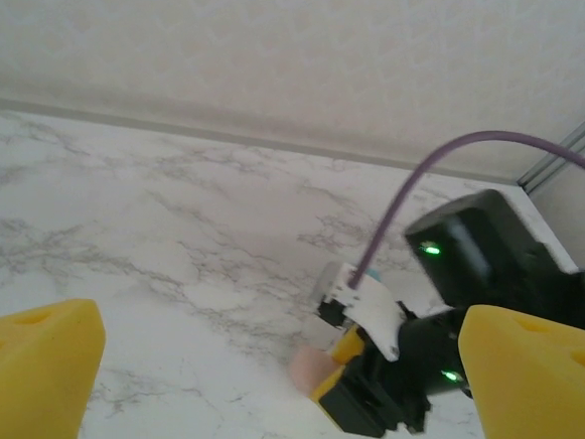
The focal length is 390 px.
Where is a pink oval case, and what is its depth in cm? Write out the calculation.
Pixel: (310, 369)
Edges: (293, 383), (327, 351)
Size in pixels = sqrt((327 - 293)**2 + (383 - 351)**2) = 47 px
Physical size ~ 4.4 cm
Depth = focal length * physical size / size in pixels = 390 * 4.4 / 47 = 36.5 cm
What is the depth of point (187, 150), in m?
0.55
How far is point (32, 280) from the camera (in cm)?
37.1
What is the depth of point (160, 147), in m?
0.54
